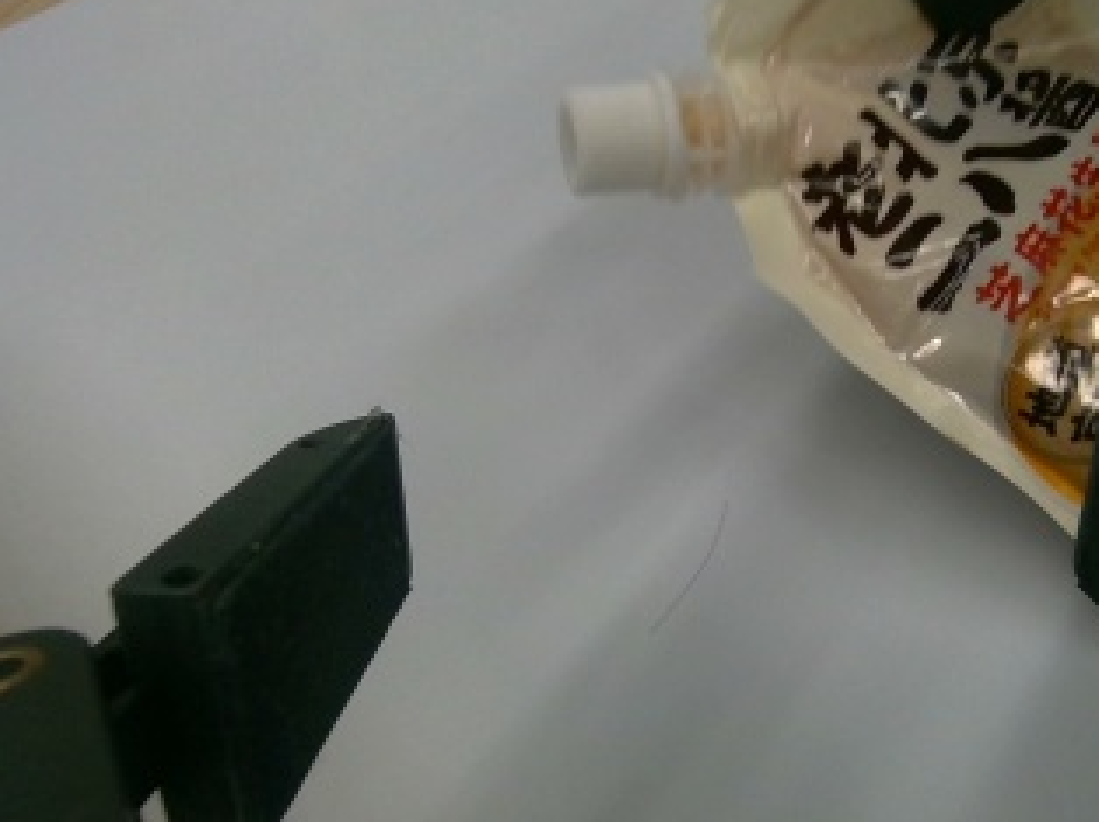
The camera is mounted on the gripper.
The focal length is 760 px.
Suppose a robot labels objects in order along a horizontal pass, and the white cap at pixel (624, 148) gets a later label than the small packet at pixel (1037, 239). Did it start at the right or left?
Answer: Right
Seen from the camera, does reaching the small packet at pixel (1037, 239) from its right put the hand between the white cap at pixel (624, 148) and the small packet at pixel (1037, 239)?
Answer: No
